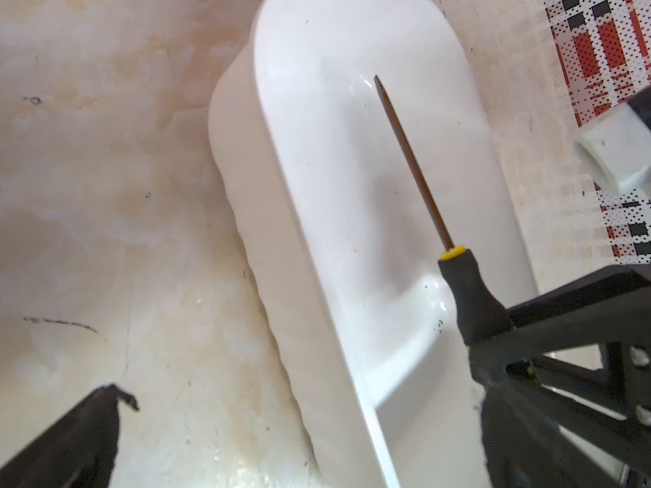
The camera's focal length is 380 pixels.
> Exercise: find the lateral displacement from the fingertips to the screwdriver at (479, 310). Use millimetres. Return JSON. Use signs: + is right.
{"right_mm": 92}
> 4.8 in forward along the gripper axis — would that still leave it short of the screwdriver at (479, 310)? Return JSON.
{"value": false}
